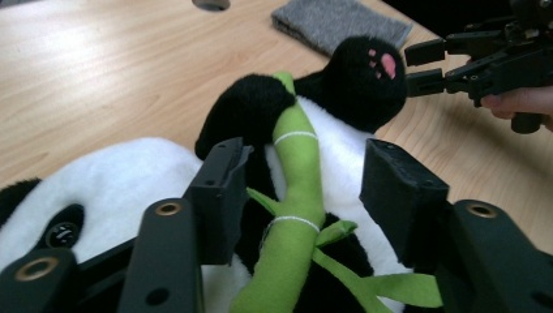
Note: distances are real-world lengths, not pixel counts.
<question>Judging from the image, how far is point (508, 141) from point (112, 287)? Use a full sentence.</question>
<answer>The distance from point (508, 141) to point (112, 287) is 404 millimetres.</answer>
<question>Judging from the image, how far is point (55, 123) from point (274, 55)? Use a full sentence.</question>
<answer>The distance from point (55, 123) to point (274, 55) is 219 millimetres.</answer>
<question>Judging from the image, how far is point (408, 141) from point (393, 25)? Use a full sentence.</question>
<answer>The distance from point (408, 141) to point (393, 25) is 195 millimetres.</answer>
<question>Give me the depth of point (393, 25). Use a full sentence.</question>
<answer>The range from the camera to point (393, 25) is 390 millimetres.</answer>
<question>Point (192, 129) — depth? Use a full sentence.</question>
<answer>The camera is separated from point (192, 129) by 247 millimetres.</answer>
